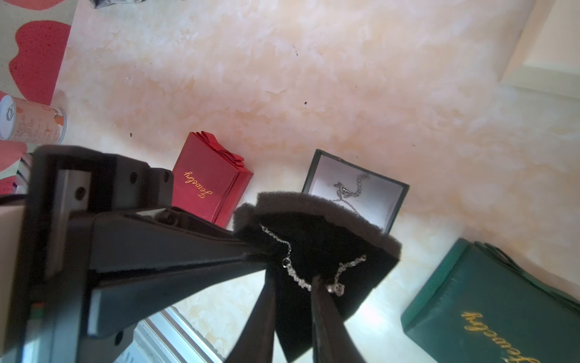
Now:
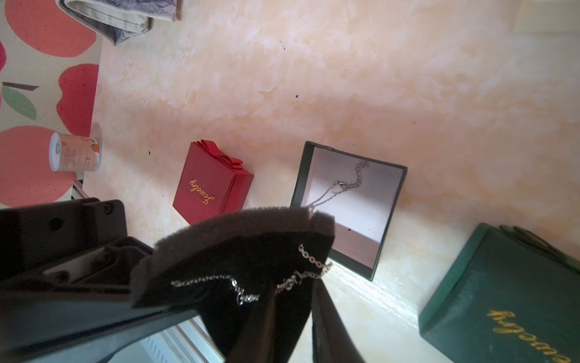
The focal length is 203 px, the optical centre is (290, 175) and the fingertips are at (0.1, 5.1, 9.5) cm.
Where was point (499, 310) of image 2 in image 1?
[471, 312]
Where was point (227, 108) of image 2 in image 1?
[229, 102]
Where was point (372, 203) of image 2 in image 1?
[370, 212]
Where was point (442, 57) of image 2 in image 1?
[441, 92]
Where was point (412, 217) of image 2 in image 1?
[403, 228]
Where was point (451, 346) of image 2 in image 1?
[429, 342]
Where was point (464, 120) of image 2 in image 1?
[455, 149]
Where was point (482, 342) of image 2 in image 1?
[455, 337]
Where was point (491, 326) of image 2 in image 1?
[463, 324]
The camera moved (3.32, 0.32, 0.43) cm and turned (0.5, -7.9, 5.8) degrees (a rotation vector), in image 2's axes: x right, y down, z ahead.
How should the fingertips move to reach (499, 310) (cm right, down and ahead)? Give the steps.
In image 1: (471, 312)
Lens distortion: small
With the camera's turn undone = (471, 312) rotated by (-0.5, 7.9, -5.8) degrees = (546, 313)
Disparity in x = 546 − 499 = 47 px
Pixels from centre = 546 − 290 = 256 px
Depth = (focal length × move right − pixels from centre × move ahead) ÷ disparity = (203 × 3.32 − 256 × 0.43) ÷ 47 = (673.96 − 110.08) ÷ 47 = 563.88 ÷ 47 = 12.0 cm
Right of the camera ≈ 12.3 cm
Down from the camera ≈ 7.5 cm
Offset = (right, down, depth) − fingertips = (12.3, 7.5, 12.0) − (0.1, 5.1, 9.5) = (12.2, 2.4, 2.5) cm
Would closing now pinch that exact spot? no
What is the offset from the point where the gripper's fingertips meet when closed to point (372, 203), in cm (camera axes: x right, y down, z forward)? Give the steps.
In image 1: (370, 212)
Lens distortion: small
With the camera's turn undone = (370, 212) rotated by (-0.5, 7.9, -5.8) degrees = (408, 206)
Disparity in x = 408 − 372 = 36 px
Pixels from centre = 408 − 290 = 118 px
Depth = (focal length × move right − pixels from centre × move ahead) ÷ disparity = (203 × 3.32 − 118 × 0.43) ÷ 36 = (673.96 − 50.74) ÷ 36 = 623.22 ÷ 36 = 17.3 cm
Right of the camera ≈ 7.0 cm
Down from the camera ≈ 2.2 cm
Offset = (right, down, depth) − fingertips = (7.0, 2.2, 17.3) − (0.1, 5.1, 9.5) = (6.9, -2.9, 7.8) cm
Would closing now pinch that exact spot? no
